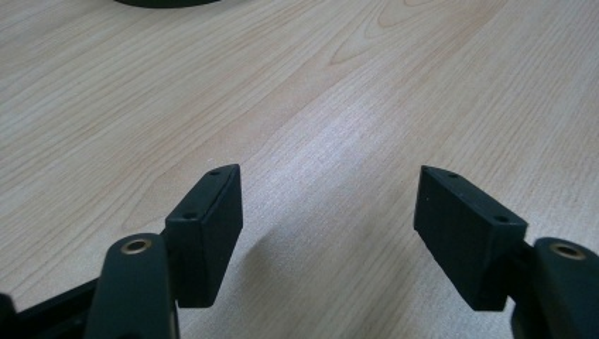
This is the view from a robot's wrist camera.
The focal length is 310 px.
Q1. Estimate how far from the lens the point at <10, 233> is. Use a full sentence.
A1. Looking through the camera, the point at <10, 233> is about 11.9cm away.

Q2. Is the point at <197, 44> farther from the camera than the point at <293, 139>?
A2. yes

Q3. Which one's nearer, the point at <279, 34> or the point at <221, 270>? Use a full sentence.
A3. Between the point at <279, 34> and the point at <221, 270>, the one that comes first in depth is the point at <221, 270>.

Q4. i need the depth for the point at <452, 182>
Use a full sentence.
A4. The scene depth at the point at <452, 182> is 8.3cm.

